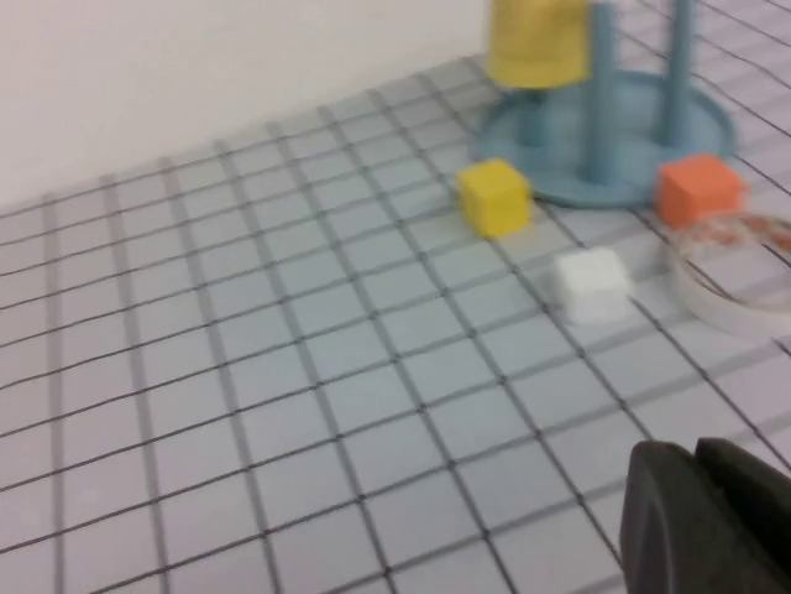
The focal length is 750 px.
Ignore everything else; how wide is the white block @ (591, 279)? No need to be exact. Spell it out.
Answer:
four centimetres
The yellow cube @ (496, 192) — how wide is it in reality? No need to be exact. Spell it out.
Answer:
five centimetres
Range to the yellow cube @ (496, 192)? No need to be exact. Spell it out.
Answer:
forty-eight centimetres
